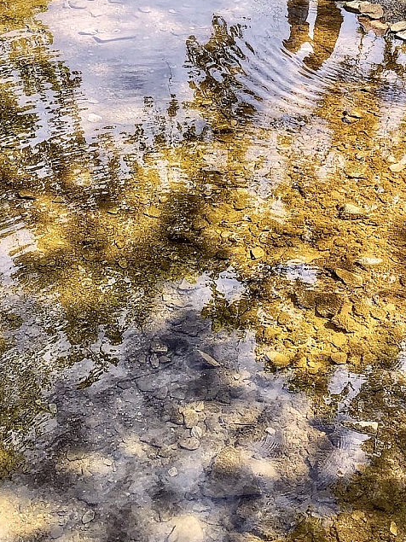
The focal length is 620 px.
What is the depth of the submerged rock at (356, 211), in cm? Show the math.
Opposite edges: (339, 210), (368, 212)
True size ~ 25.1 cm
Size in the image = sqrt((368 - 339)**2 + (212 - 210)**2) = 29 px
Distance = focal length * true size / size in the image = 620 * 25.1 / 29 = 536.6 cm
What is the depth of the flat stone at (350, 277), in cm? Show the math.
Opposite edges: (333, 272), (363, 282)
True size ~ 24.3 cm
Size in the image = sqrt((363 - 333)**2 + (282 - 272)**2) = 32 px
Distance = focal length * true size / size in the image = 620 * 24.3 / 32 = 470.8 cm
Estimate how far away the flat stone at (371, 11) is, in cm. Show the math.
Opposite edges: (359, 9), (383, 12)
True size ~ 32.6 cm
Size in the image = sqrt((383 - 359)**2 + (12 - 9)**2) = 24 px
Distance = focal length * true size / size in the image = 620 * 32.6 / 24 = 842.2 cm
